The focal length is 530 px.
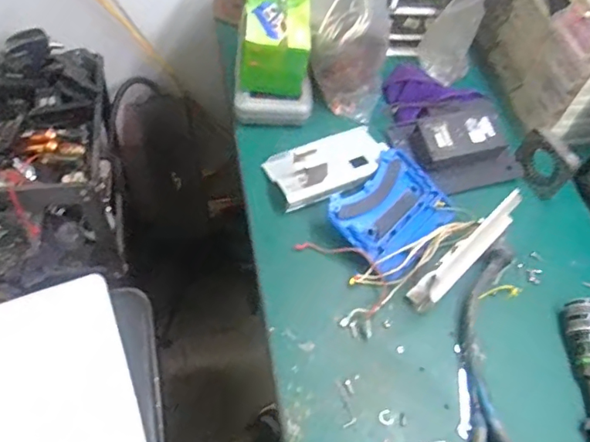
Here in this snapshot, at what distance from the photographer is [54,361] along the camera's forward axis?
99.6cm

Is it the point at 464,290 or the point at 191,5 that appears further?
the point at 191,5

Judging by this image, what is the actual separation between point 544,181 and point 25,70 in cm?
95.9

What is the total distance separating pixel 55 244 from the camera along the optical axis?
47.32 inches

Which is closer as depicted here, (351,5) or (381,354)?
(381,354)

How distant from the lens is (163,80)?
1275 mm

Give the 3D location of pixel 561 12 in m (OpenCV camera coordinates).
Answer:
(0.404, -0.316, 0.798)

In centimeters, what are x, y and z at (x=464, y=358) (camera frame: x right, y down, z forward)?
(23.0, 18.6, 71.2)

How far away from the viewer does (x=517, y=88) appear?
3.020 ft

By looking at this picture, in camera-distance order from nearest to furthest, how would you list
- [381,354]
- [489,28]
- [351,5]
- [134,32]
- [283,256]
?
1. [381,354]
2. [283,256]
3. [351,5]
4. [489,28]
5. [134,32]

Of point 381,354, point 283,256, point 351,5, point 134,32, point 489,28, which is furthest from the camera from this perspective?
point 134,32

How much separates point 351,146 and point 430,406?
405 mm

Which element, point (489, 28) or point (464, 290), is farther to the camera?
point (489, 28)

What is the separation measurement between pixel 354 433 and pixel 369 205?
31.5cm

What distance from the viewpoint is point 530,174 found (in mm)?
847

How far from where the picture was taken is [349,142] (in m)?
0.848

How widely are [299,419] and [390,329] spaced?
0.570 ft

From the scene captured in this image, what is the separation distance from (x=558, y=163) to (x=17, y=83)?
0.972 m

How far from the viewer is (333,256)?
76.8 cm

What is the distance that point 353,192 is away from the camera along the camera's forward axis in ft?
2.586

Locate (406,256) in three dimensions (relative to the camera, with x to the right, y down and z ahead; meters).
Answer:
(0.159, 0.050, 0.749)

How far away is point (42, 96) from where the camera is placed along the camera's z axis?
1.009m

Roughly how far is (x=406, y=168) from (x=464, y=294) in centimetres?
21.0
